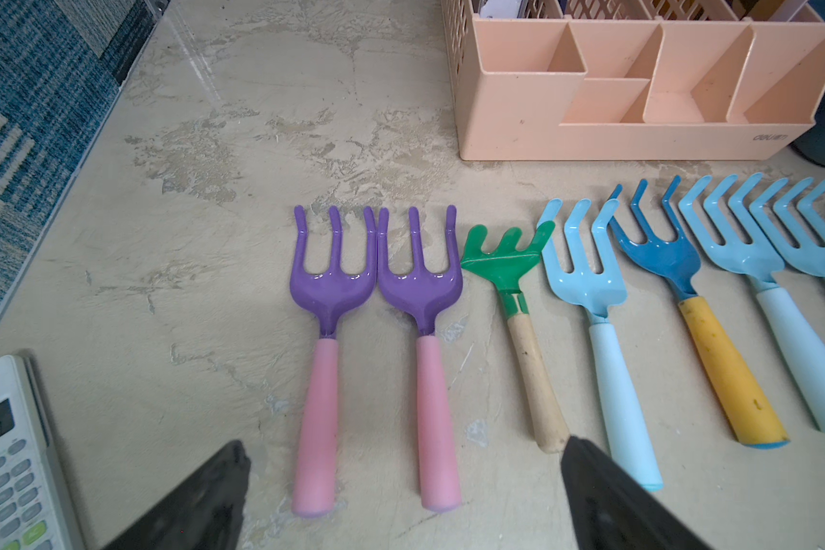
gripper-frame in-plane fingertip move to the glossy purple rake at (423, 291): Right 9 mm and down 44 mm
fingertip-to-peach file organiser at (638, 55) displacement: Right 209 mm, up 123 mm and forward 288 mm
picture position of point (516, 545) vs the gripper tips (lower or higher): Lower
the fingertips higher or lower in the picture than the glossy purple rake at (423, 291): Lower
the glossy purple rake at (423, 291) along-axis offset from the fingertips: 170 mm
